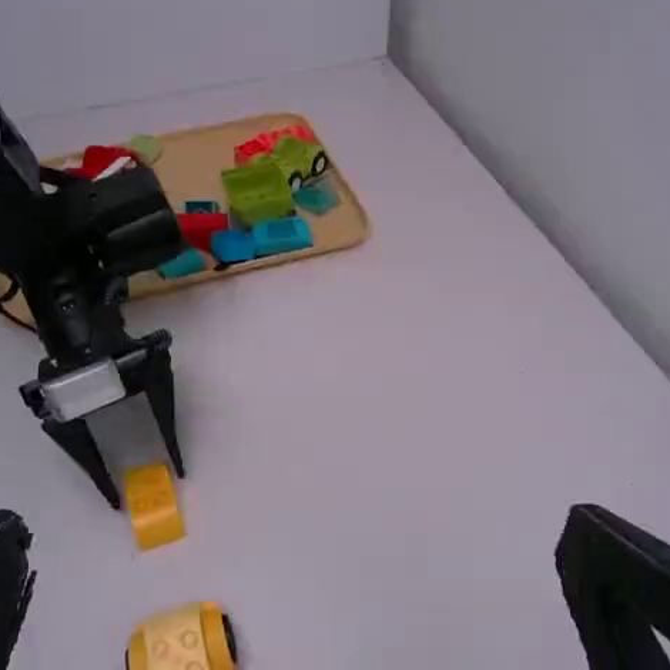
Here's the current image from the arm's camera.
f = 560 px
Question: how long the yellow block at pixel (156,516) in real life
Answer: 2.2 inches

Question: I need the width of the yellow block at pixel (156,516).
Answer: 1.3 inches

